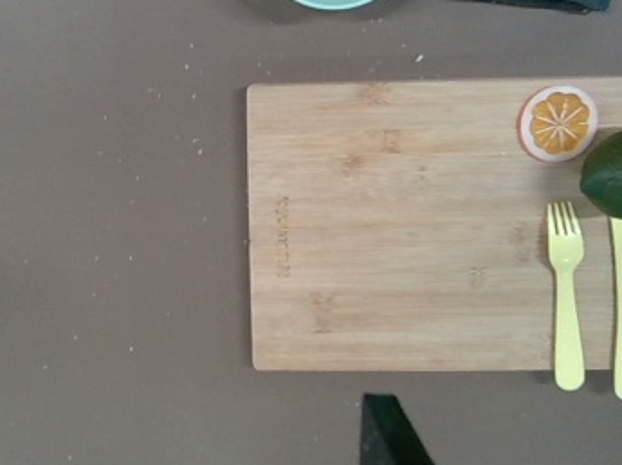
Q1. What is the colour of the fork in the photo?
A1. Pale yellow

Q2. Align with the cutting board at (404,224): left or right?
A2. Right

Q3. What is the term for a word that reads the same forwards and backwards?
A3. A palindrome

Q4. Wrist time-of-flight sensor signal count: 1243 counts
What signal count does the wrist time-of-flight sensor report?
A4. 1243 counts

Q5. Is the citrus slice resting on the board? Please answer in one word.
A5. Yes

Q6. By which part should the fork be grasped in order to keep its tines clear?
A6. By its handle

